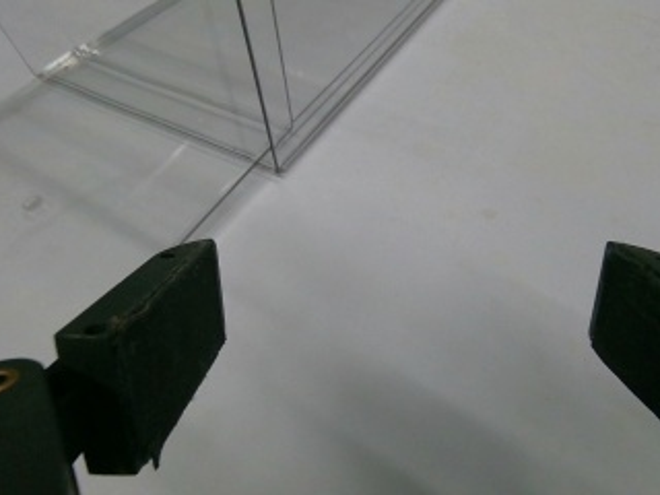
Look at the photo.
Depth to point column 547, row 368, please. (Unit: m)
About 0.135 m
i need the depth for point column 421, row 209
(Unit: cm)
About 17.5 cm
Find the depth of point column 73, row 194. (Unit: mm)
About 196 mm
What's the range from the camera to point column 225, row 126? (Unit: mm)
About 214 mm
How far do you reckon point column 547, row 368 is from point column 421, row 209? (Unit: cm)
About 7.4 cm
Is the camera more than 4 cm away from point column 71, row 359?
Yes
